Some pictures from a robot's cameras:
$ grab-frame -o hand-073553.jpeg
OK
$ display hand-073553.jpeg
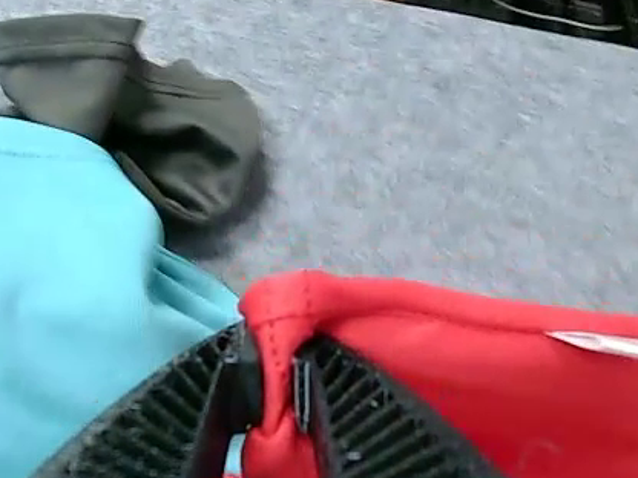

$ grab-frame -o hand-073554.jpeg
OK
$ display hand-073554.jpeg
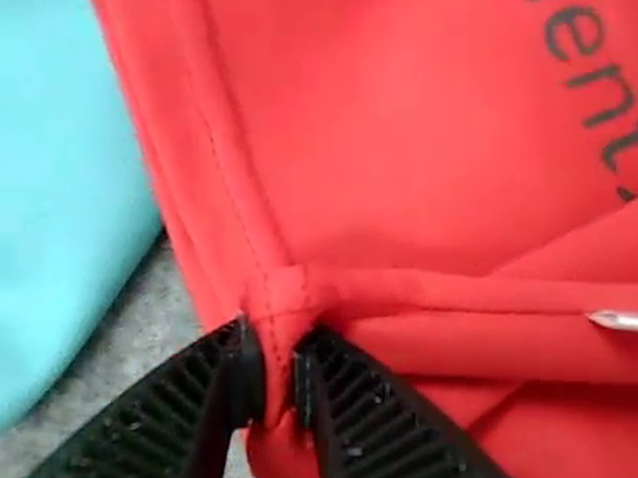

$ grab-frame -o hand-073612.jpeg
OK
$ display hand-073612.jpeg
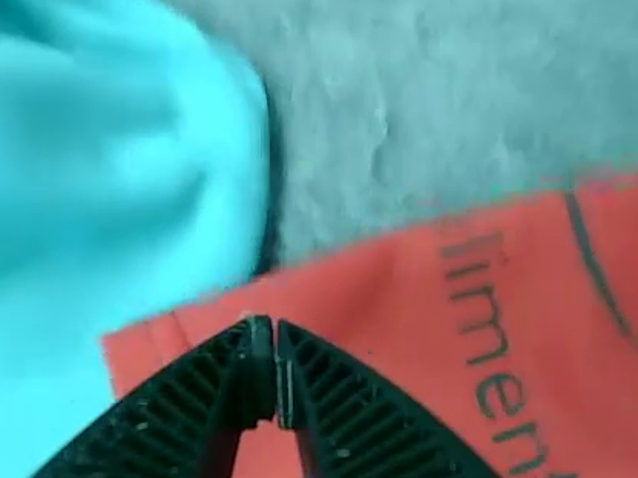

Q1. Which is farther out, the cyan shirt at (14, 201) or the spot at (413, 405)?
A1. cyan shirt at (14, 201)

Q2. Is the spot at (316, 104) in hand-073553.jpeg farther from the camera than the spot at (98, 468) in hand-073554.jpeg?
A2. Yes.

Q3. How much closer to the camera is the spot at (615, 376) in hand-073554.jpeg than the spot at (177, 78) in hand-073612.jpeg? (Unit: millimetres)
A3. 54

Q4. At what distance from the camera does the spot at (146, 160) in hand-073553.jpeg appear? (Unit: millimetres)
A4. 332

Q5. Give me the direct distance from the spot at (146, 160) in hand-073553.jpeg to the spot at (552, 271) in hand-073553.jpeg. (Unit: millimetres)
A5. 199

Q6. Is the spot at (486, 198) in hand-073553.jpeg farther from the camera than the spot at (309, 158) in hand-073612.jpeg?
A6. Yes.

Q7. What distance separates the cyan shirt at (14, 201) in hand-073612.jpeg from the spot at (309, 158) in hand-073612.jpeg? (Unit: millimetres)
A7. 75

